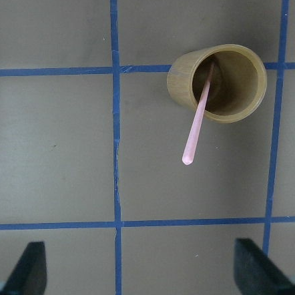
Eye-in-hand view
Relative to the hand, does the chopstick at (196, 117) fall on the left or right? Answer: right
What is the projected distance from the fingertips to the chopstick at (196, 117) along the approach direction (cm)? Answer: 15.3 cm
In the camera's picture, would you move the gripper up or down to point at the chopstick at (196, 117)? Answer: up
